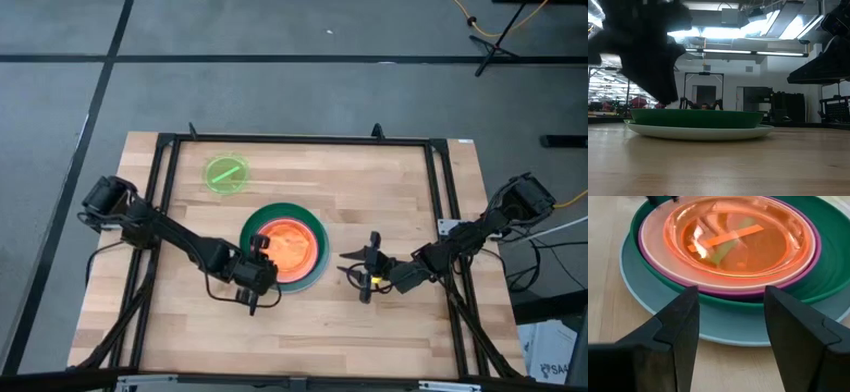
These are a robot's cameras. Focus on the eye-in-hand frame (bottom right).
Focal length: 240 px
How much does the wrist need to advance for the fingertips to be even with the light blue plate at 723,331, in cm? The forward offset of the light blue plate at 723,331 from the gripper's fingertips along the approach axis is 7.0 centimetres.
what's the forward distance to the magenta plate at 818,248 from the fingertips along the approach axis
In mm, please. The gripper's remaining advance to be level with the magenta plate at 818,248 is 134 millimetres.
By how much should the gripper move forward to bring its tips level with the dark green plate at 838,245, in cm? Looking down the gripper's axis, the fingertips are behind the dark green plate at 838,245 by 16.3 centimetres.
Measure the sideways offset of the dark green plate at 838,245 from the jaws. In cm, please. With respect to the gripper tips, the lateral displacement of the dark green plate at 838,245 is 13.6 centimetres to the right.
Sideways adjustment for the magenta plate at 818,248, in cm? The off-center distance of the magenta plate at 818,248 from the gripper centerline is 10.0 centimetres to the right.
